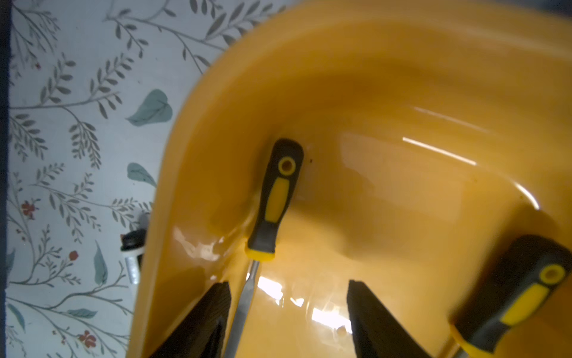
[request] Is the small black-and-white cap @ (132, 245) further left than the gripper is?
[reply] yes
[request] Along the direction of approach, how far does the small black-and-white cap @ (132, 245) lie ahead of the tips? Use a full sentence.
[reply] The fingertips would draw even with the small black-and-white cap @ (132, 245) after a forward move of 1.2 inches.
